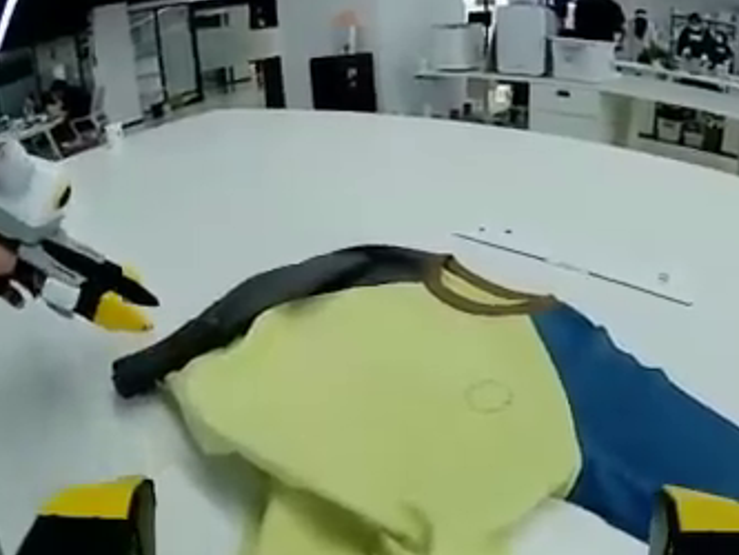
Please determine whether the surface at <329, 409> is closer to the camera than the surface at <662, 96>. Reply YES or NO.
YES

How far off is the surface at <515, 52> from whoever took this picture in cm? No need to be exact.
221 centimeters

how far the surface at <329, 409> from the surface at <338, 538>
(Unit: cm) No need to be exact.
11 centimeters

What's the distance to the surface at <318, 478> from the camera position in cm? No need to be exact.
24 centimeters

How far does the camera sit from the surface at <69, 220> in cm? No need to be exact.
78 centimeters

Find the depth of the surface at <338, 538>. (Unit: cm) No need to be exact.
23 centimeters

